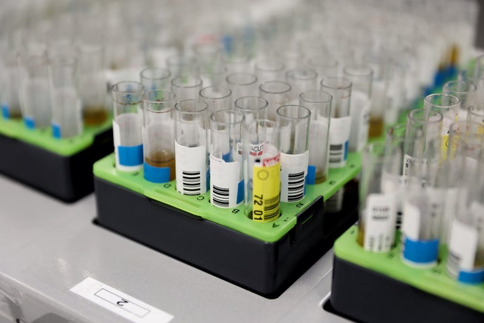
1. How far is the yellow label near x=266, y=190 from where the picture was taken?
435 millimetres
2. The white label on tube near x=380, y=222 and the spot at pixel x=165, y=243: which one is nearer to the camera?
the white label on tube near x=380, y=222
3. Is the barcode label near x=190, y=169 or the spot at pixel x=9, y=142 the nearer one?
the barcode label near x=190, y=169
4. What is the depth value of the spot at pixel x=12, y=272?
465 millimetres
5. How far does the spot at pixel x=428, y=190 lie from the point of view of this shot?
411 millimetres
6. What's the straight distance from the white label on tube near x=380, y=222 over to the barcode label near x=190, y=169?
95 millimetres
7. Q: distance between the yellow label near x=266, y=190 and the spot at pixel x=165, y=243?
70 millimetres
